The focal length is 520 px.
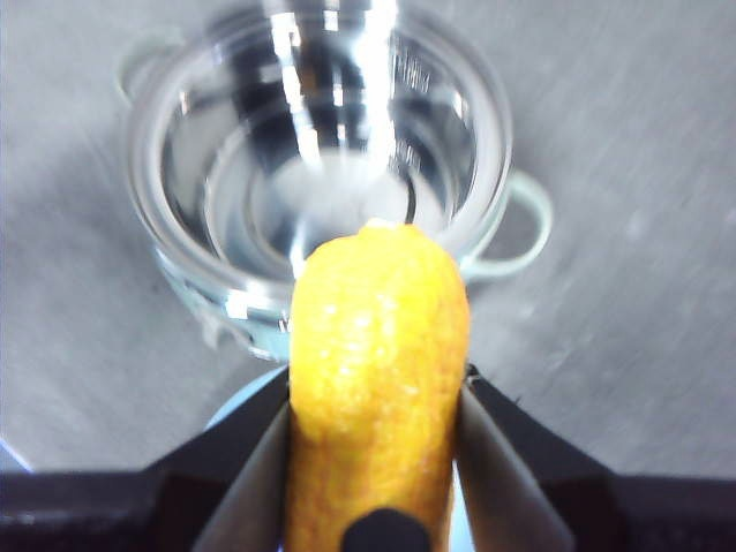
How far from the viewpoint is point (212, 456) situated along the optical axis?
0.276 feet

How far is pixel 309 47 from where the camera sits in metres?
0.377

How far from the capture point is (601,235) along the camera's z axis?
443mm

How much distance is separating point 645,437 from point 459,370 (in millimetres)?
347

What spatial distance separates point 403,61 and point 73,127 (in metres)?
0.321

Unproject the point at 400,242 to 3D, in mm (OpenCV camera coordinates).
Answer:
(7, -7, 106)

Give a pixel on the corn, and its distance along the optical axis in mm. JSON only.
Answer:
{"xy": [380, 347], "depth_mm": 93}

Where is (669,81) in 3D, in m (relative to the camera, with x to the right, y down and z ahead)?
(0.291, -0.188, 0.498)

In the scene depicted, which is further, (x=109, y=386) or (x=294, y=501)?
(x=109, y=386)

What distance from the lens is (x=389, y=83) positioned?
15.19 inches

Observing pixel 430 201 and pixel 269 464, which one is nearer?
pixel 269 464

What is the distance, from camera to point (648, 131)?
47.8cm

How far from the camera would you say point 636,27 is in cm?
52.5

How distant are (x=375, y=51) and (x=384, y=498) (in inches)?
13.41

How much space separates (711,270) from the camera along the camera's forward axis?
0.430 m

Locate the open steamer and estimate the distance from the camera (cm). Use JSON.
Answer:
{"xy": [323, 173], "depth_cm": 43.4}

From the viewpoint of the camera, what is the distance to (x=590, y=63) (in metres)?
0.508

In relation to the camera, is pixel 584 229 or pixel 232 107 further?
pixel 584 229

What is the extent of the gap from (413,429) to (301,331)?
0.028 metres
